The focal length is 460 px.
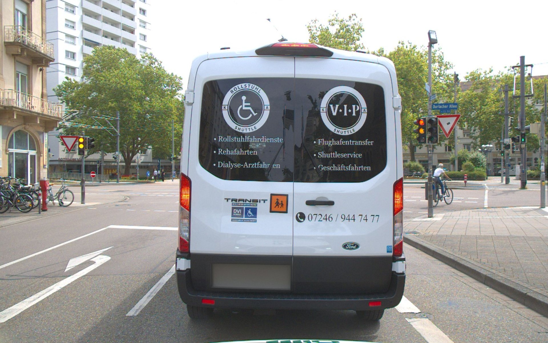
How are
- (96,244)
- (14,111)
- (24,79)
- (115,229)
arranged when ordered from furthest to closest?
1. (24,79)
2. (14,111)
3. (115,229)
4. (96,244)

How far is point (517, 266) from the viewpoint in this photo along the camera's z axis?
680 centimetres

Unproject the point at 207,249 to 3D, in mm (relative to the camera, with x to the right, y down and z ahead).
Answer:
(-570, 623, 3728)

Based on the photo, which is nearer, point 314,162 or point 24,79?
point 314,162

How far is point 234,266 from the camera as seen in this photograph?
3.80 m

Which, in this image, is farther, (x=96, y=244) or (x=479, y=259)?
(x=96, y=244)

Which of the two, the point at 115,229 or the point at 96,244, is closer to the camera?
the point at 96,244

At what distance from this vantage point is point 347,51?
3.93 metres

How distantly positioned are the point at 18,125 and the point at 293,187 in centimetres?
2789

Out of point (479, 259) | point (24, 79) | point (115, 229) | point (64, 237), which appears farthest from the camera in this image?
point (24, 79)

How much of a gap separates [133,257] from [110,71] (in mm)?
69857

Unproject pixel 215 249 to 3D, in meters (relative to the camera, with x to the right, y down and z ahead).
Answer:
(-0.51, 0.62, 3.72)

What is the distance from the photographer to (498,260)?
287 inches

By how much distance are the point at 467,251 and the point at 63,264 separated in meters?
6.94

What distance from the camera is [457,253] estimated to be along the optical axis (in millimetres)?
8005

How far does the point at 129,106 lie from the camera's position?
73.0 metres

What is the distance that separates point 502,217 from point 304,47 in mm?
12609

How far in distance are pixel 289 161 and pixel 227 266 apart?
3.18ft

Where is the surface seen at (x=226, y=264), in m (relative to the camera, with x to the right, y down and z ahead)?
(-0.42, 0.74, 3.76)

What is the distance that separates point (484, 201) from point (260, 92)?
19.4 meters

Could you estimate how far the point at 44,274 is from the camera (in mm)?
7088

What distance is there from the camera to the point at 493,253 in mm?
7878

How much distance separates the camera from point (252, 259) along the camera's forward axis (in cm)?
369
